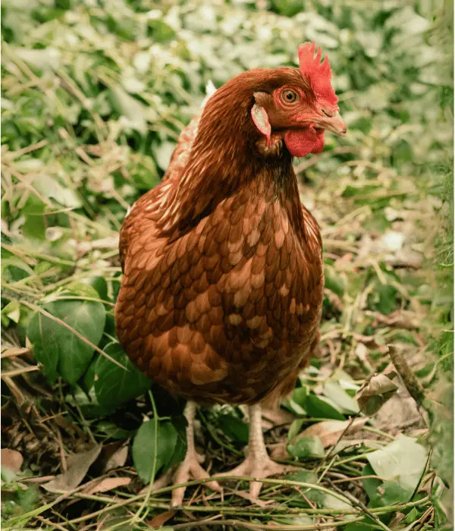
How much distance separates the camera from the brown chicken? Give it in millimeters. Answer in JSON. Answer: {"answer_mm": 730}
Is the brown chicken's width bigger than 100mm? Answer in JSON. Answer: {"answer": true}
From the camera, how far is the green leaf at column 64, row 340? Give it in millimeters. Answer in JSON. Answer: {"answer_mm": 824}
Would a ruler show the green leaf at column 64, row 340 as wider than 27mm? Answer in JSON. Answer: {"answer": true}
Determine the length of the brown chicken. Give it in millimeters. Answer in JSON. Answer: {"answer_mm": 354}
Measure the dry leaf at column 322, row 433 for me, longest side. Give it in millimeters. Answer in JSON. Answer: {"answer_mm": 99}
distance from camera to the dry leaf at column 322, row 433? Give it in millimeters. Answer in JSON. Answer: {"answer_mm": 894}
